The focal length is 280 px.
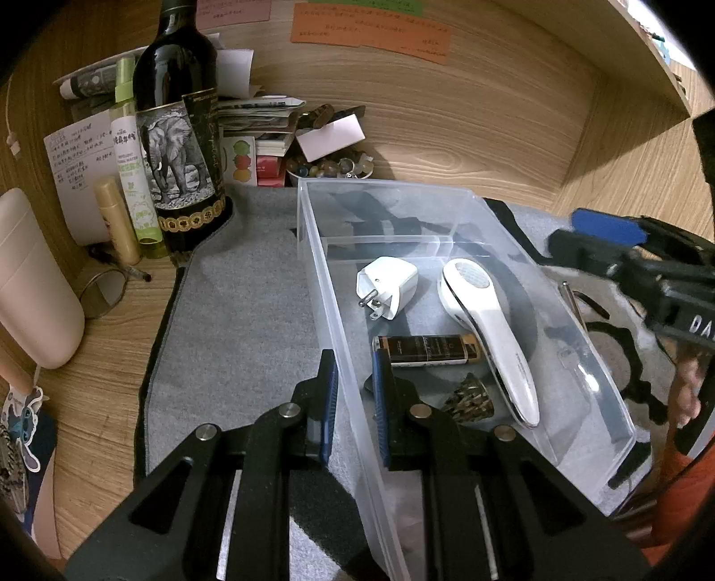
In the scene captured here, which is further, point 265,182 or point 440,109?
point 440,109

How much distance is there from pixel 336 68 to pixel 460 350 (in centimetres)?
35.1

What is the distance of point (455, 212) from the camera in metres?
0.246

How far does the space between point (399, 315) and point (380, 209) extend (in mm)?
92

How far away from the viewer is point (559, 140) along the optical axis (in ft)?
1.149

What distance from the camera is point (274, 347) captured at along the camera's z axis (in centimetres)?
18.2

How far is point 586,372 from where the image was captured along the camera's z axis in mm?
136

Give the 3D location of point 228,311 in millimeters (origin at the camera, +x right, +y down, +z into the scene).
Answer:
(-100, 17, 196)

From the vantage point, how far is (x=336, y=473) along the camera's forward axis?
130mm

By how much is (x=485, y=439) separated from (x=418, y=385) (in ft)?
0.368

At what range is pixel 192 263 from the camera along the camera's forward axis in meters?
0.197

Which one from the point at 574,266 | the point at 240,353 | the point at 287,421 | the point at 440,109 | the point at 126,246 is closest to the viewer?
the point at 287,421

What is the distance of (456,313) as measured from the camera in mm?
207

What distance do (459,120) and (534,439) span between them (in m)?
0.409

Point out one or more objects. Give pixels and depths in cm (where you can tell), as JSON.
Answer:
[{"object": "green spray bottle", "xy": [130, 166]}, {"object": "wine bottle", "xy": [179, 134], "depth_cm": 14.0}, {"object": "white plug adapter", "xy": [389, 286], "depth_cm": 18.8}, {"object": "clear plastic bin", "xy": [313, 250]}, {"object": "thin metal rod", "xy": [572, 304]}, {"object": "pink cup", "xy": [31, 286]}]

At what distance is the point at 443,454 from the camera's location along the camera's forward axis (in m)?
0.058

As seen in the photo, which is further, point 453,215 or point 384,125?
point 384,125

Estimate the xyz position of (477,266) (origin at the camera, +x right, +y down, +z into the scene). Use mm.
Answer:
(100, -19, 214)
